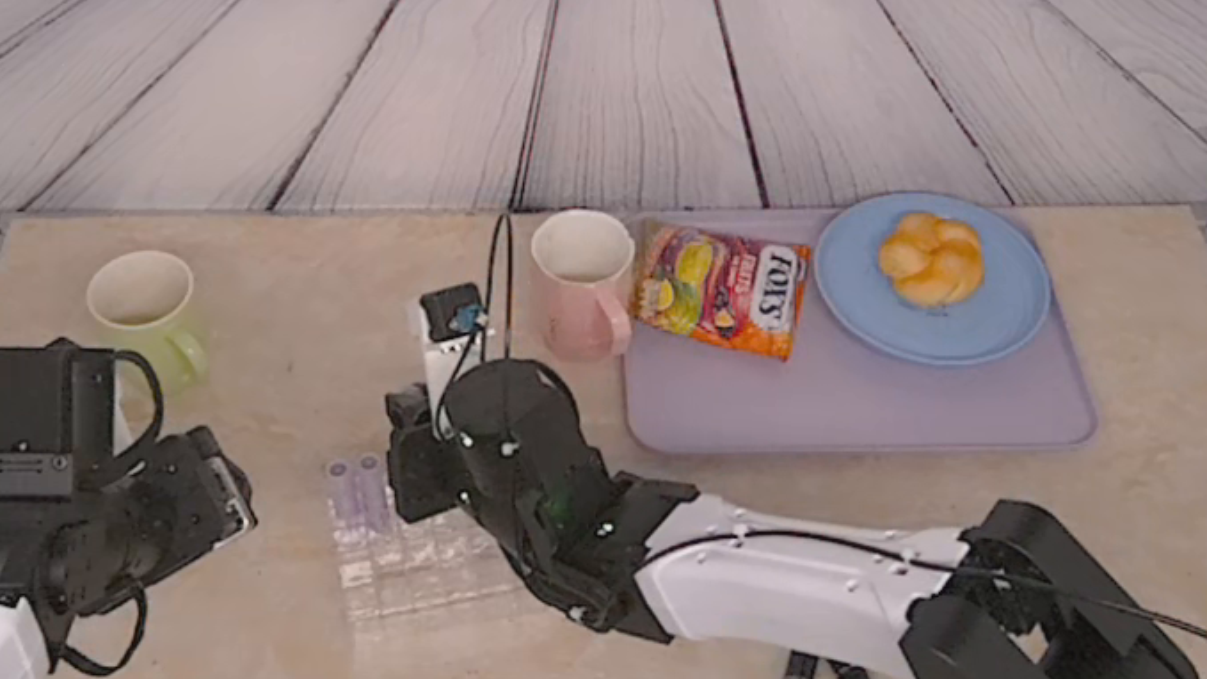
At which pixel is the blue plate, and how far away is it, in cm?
(1003, 311), 115.1 cm
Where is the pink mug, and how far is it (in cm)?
(578, 258), 107.9 cm
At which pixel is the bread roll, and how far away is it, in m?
(930, 262), 1.143 m
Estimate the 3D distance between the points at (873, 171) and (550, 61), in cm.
32.4
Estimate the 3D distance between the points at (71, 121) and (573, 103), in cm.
44.6
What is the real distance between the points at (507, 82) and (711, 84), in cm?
17.6
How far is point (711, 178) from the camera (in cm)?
124.0
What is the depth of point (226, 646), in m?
0.961
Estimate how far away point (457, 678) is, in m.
0.947
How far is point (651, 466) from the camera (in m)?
1.058
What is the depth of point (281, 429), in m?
1.089
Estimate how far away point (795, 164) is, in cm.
123.0
